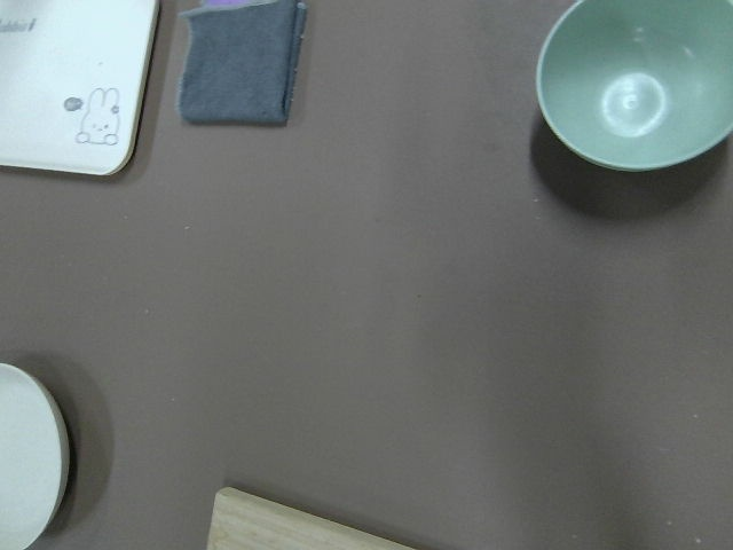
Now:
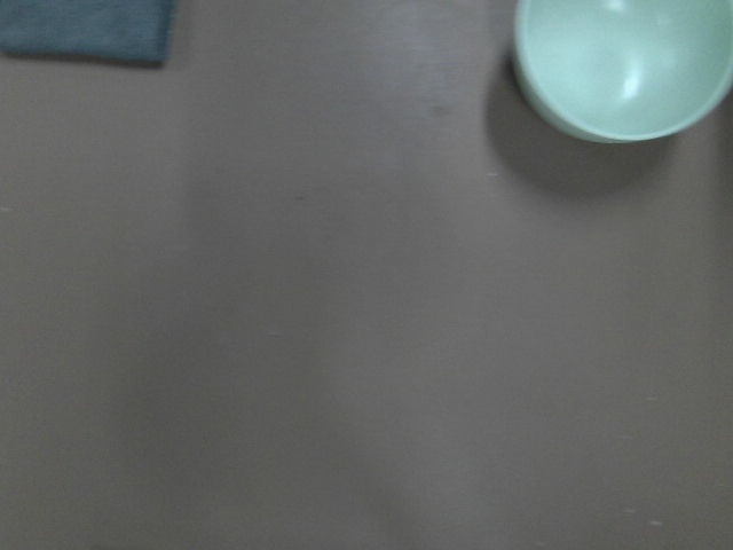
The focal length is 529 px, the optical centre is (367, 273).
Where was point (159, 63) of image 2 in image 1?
[283, 123]
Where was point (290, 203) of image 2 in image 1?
[367, 225]
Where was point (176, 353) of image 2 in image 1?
[281, 336]
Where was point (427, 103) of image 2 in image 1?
[480, 142]
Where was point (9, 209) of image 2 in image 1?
[185, 228]
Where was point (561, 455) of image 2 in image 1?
[589, 457]
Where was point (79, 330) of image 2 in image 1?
[220, 315]
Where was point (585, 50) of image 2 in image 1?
[626, 87]
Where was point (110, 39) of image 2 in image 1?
[251, 108]
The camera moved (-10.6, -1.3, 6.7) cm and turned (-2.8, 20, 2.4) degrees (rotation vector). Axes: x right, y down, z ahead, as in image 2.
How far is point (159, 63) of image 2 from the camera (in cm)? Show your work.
Same point in image 1: (283, 123)
Lens distortion: small
With the camera's turn undone = (283, 123) rotated by (2.8, -20, -2.4) degrees = (62, 81)
Shift in x = 62 - 159 = -97 px
Pixels from centre = 62 - 367 = -305 px
Depth = (focal length × move right - pixels from centre × move ahead) / shift = (529 × (-10.6) - (-305) × 6.7) / (-97) = (-5607.4 - (-2043.5)) / (-97) = -3563.9 / (-97) = 36.7 cm
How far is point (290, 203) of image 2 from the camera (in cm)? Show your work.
Same point in image 1: (367, 225)
Lens distortion: small
With the camera's turn undone = (367, 225) rotated by (2.8, -20, -2.4) degrees = (171, 199)
Shift in x = 171 - 290 = -119 px
Pixels from centre = 171 - 367 = -196 px
Depth = (focal length × move right - pixels from centre × move ahead) / shift = (529 × (-10.6) - (-196) × 6.7) / (-119) = (-5607.4 - (-1313.2)) / (-119) = -4294.2 / (-119) = 36.1 cm
